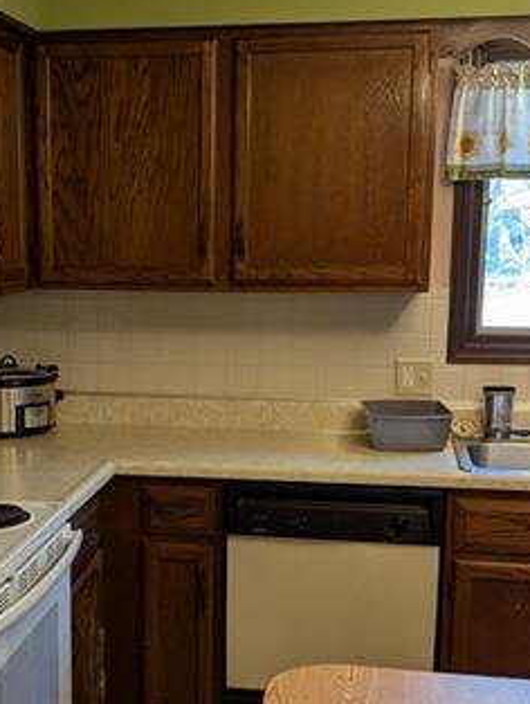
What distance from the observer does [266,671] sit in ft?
11.4

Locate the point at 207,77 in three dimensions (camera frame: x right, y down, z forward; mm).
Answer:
(-181, -831, 3677)

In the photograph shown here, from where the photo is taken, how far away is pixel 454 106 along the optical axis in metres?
3.79

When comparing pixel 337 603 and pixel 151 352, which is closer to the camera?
pixel 337 603

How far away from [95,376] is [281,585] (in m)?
1.07

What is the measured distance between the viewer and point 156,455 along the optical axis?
3.51 metres

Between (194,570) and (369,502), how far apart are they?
55cm

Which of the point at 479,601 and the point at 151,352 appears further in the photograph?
the point at 151,352

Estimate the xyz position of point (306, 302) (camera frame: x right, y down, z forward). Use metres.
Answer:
(0.13, -0.16, 3.97)

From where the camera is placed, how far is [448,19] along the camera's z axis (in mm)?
3695

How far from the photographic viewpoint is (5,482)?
3.04 m

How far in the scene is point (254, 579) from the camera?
3.44 m

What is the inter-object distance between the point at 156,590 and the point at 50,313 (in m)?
1.11

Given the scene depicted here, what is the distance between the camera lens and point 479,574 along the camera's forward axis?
3368 millimetres

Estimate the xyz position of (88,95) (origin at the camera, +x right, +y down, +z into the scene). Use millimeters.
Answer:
(-555, -798, 3725)

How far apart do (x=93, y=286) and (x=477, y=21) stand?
142 cm

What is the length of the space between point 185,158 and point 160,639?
148 cm

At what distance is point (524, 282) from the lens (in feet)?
13.0

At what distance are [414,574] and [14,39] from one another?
1991mm

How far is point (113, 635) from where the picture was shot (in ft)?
11.5
